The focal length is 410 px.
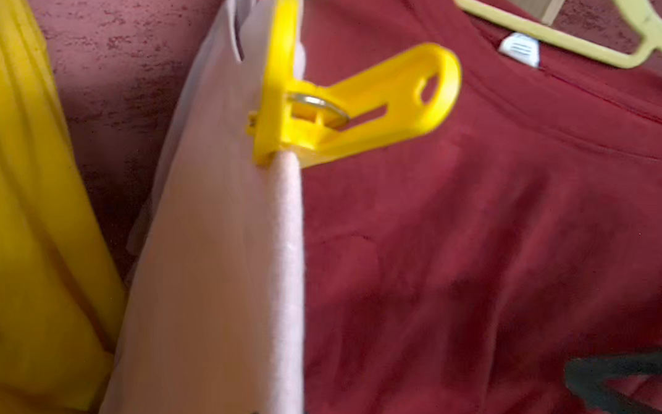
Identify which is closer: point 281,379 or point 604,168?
point 281,379

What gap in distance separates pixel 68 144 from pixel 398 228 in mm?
262

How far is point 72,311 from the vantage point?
0.273 m

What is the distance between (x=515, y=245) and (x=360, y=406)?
0.204 m

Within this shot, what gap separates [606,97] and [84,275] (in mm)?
396

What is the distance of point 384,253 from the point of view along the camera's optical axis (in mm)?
383

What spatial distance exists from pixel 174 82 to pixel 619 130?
1.164 feet

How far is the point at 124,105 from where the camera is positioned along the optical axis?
344 millimetres

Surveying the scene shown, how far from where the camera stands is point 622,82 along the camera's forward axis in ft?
1.074

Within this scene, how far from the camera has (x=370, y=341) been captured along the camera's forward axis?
418mm

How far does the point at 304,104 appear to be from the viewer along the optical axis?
0.315 ft

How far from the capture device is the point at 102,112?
1.099ft

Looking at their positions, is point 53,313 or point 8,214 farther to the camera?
point 53,313

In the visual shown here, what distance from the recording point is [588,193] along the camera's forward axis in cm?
34.8

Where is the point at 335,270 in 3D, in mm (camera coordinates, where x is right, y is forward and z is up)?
(1, 374, -52)

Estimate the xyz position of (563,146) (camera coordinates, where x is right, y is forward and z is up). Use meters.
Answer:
(0.174, 0.343, 0.044)

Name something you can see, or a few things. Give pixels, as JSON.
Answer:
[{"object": "yellow clothespin", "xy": [330, 111]}, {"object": "pink shirt", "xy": [214, 278]}]

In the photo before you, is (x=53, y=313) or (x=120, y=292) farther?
(x=120, y=292)
